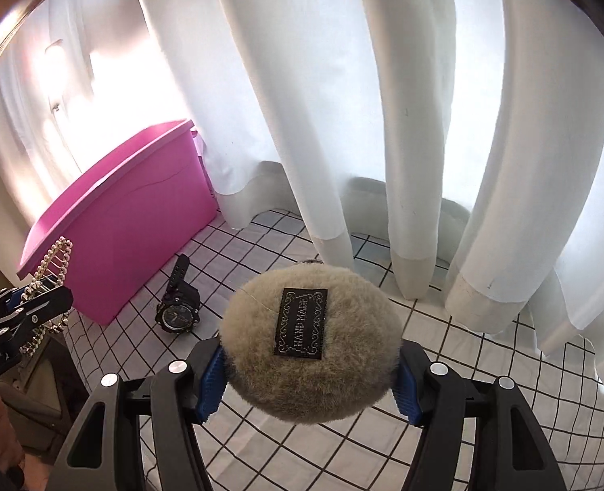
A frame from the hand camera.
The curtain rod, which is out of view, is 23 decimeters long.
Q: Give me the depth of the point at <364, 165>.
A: 29.0 centimetres
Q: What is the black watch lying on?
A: A white cloth with a black grid
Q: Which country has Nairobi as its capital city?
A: Kenya
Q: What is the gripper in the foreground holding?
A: A fluffy beige object with a black label
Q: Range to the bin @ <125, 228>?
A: 28.4 centimetres
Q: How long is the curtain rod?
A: 23 decimeters
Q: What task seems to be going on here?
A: A gripper seems to be picking up or moving a fluffy object on a table.
